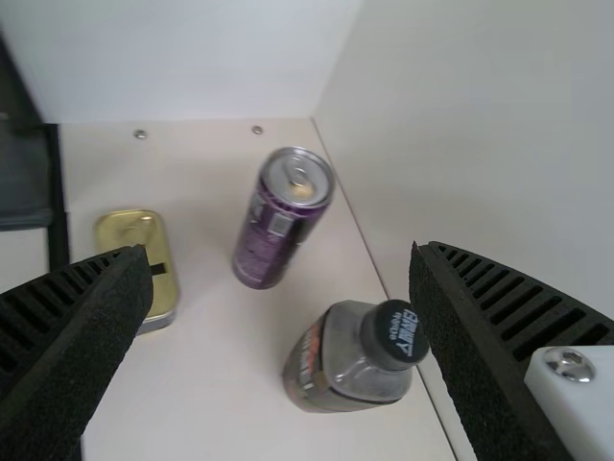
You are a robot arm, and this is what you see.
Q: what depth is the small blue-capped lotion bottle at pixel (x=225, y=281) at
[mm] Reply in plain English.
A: There isn't a small blue-capped lotion bottle in this view.
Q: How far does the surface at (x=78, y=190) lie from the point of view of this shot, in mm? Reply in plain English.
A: Its depth is about 377 mm.
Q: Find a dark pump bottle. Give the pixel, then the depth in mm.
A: I can't tell, because I don't see any dark pump bottle.
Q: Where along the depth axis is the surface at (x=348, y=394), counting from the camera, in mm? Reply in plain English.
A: Approximately 241 mm.
